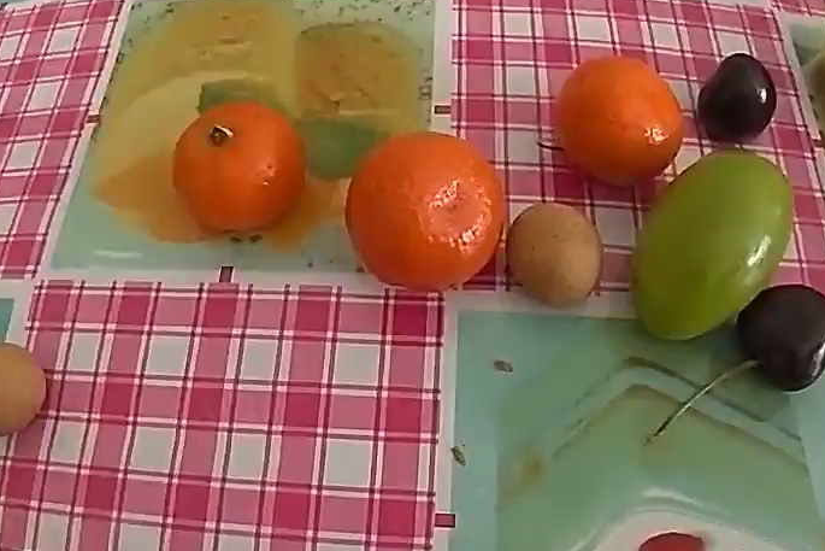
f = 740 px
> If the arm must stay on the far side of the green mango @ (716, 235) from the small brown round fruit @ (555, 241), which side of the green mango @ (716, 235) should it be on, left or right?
right
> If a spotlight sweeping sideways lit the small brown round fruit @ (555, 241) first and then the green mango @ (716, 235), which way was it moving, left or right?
right
